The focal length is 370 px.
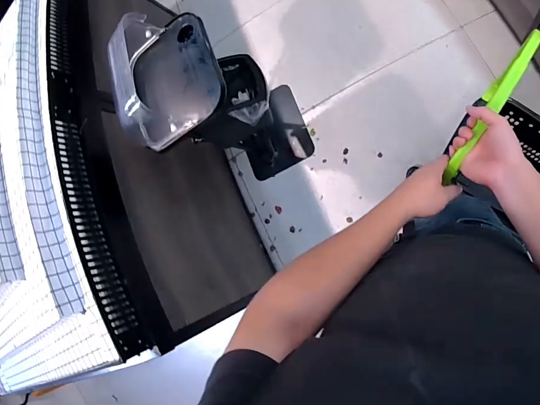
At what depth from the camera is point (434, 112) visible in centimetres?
133.9

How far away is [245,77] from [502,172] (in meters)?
0.91

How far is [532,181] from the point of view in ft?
1.27

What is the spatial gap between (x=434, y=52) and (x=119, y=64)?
4.058ft

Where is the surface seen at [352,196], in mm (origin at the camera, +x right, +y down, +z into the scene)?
(346, -25, 1504)

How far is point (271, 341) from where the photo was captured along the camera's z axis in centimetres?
34.1

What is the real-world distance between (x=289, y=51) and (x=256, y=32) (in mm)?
242

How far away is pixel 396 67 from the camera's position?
4.745 ft

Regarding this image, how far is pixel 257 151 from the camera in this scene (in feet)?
5.47

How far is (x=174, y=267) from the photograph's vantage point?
1095 mm

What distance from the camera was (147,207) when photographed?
1.12 m

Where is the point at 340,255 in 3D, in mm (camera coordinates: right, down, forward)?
(87, 66, 445)

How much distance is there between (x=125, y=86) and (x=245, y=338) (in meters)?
0.69

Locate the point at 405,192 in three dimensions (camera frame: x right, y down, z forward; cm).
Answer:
(19.5, -1.4, 50.4)

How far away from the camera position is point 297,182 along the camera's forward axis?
161.5 cm

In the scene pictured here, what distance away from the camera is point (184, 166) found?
139.1 cm

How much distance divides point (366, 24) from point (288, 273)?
4.670ft
